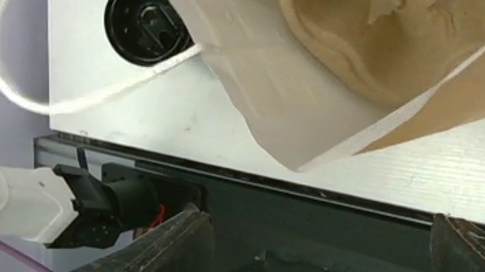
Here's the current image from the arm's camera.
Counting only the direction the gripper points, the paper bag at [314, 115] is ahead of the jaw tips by 87 mm.
